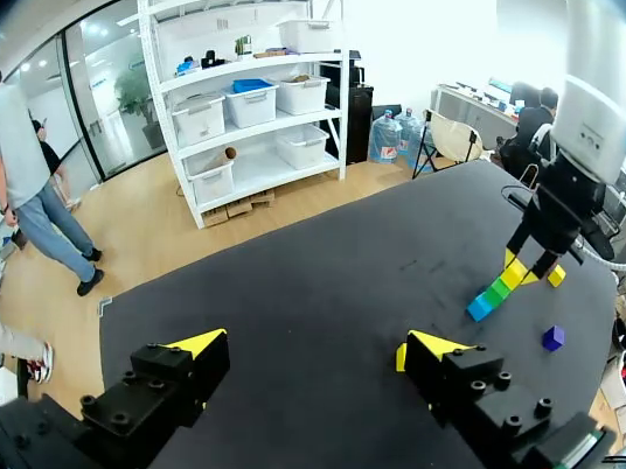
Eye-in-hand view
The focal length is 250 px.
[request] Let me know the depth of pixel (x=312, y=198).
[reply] About 1.68 m
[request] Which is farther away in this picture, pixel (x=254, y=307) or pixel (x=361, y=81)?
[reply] Pixel (x=361, y=81)
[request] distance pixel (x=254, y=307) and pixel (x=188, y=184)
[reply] About 1.23 m
